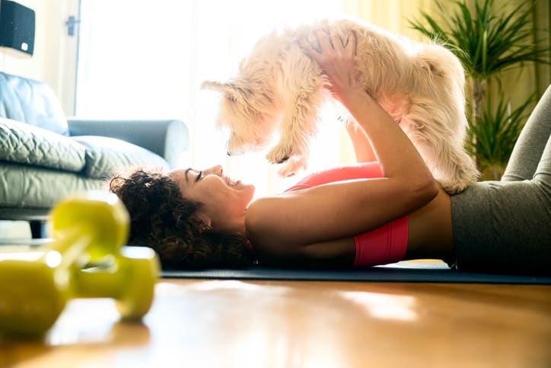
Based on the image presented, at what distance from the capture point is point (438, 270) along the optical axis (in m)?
1.63

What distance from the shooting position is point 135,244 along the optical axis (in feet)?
4.92

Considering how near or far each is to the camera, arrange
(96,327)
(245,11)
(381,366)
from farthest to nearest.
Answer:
1. (245,11)
2. (96,327)
3. (381,366)

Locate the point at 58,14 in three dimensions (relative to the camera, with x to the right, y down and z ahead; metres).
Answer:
(-1.88, -1.46, 4.59)

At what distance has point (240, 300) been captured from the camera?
0.99 metres

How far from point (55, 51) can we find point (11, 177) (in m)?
2.54

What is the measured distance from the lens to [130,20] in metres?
4.54

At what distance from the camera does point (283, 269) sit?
1563 mm

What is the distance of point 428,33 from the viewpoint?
3578 millimetres

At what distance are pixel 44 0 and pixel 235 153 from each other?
144 inches

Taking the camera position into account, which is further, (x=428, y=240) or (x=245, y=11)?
(x=245, y=11)

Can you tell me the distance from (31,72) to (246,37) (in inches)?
71.1

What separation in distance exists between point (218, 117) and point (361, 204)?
1.82ft

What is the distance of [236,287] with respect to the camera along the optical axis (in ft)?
3.87

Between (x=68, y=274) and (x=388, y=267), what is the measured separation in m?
1.24

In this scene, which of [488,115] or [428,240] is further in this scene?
[488,115]

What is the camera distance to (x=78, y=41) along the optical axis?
462 cm

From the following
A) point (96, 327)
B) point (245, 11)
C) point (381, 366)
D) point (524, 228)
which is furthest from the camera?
point (245, 11)

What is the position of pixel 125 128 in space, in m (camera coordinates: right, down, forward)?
(-0.97, -0.36, 3.45)

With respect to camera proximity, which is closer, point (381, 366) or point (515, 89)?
point (381, 366)

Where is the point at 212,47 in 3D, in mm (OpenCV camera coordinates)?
(-513, -1114, 4336)

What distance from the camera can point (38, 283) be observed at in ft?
1.88

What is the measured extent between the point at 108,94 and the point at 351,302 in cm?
403
